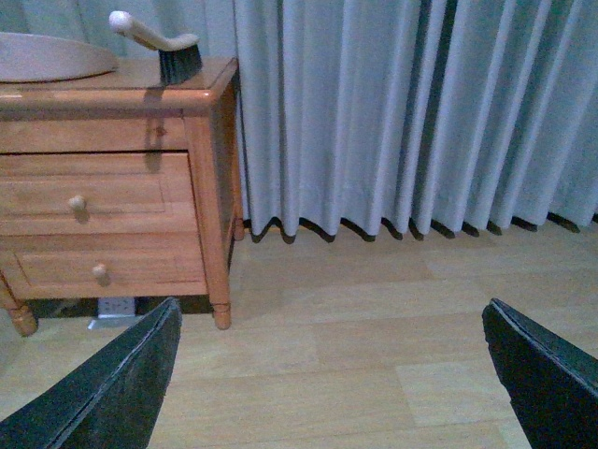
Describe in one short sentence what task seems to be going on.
No clear task is under way; the gripper is empty and faces a wooden dresser with items on top.

Work out which of the brush near (161, 45) and pixel (541, 175) is closer to the camera.
brush near (161, 45)

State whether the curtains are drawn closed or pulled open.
drawn closed

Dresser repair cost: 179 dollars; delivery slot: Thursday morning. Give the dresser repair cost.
179 dollars

For this image, determine the depth of pixel (585, 246). (in inches) Roughly is fine. Just the number.
44

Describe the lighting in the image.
bright and even

